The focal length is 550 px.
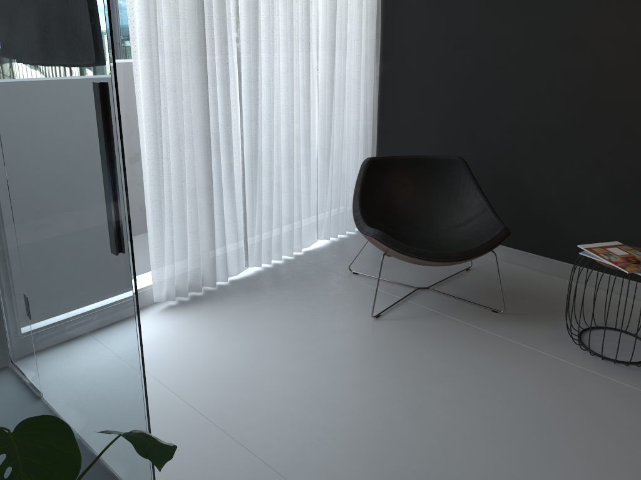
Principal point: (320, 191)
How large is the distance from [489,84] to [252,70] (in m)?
1.42

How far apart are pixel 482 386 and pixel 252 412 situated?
93cm

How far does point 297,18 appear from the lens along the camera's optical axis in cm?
317

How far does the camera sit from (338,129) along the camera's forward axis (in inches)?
143

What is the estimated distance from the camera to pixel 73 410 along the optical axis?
4.49 ft

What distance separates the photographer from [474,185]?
3138 millimetres

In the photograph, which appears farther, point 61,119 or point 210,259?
point 210,259

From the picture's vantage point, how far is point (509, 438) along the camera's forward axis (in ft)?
6.44

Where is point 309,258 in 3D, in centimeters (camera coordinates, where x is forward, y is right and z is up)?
(351, -7, -43)

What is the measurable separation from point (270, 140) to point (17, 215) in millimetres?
2062

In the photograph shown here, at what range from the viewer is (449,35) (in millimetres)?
3423

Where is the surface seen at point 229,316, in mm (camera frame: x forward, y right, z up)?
(2792, -460, -636)

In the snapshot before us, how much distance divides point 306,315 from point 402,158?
1.08 meters

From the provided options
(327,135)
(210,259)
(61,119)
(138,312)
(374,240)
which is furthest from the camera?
(327,135)

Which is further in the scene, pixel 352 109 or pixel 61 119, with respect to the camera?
pixel 352 109

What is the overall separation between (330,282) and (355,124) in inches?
44.8

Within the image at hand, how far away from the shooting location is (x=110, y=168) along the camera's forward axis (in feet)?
4.32

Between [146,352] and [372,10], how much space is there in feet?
8.14

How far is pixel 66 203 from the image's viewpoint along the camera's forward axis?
4.12 feet

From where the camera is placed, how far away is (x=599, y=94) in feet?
9.52

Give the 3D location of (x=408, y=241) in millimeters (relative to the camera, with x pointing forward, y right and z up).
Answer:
(3001, 477, -276)

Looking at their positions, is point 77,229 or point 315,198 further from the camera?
point 315,198

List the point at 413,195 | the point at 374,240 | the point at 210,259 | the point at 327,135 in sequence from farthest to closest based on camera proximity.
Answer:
1. the point at 327,135
2. the point at 413,195
3. the point at 210,259
4. the point at 374,240
